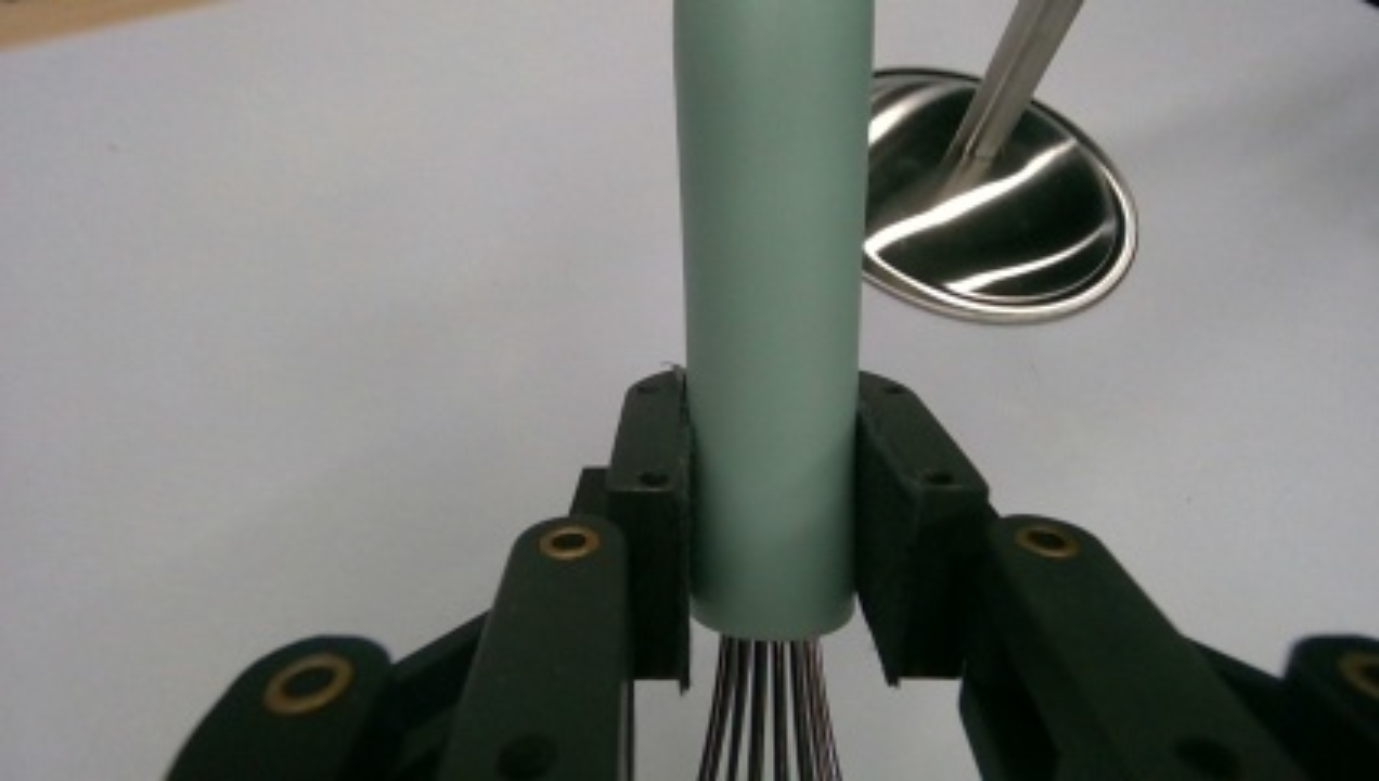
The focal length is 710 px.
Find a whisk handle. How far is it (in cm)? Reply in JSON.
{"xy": [769, 294], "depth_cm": 8.2}
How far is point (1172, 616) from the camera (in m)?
0.208
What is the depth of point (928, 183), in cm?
28.5
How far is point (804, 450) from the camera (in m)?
0.088
